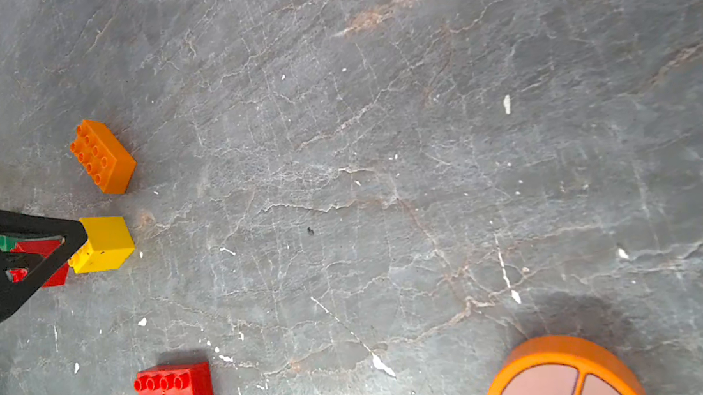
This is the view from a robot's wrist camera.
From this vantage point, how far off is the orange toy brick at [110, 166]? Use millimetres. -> 358 mm
